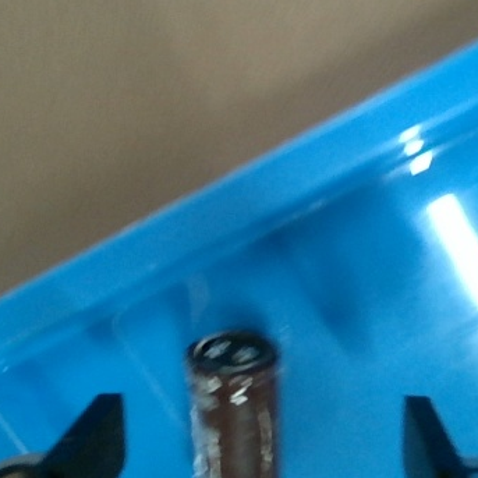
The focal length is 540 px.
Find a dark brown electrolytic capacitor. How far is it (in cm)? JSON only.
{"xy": [234, 445], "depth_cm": 16.8}
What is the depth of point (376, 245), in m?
0.169
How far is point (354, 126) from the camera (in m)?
0.131
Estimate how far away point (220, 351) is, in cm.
17.0
